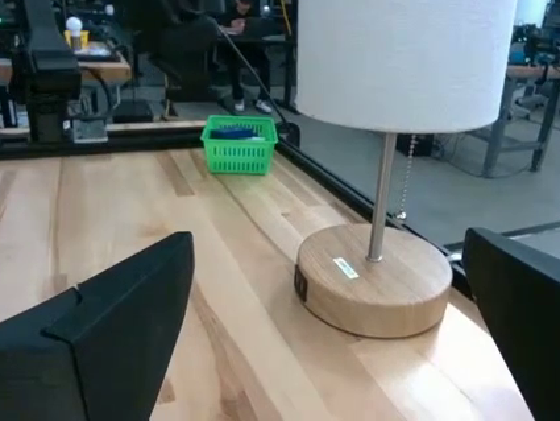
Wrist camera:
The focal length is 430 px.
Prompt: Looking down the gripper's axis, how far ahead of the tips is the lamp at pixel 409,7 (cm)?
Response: approximately 17.5 cm

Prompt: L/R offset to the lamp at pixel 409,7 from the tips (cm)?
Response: 5.5 cm right

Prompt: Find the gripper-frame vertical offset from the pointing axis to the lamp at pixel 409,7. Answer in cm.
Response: 6.4 cm up

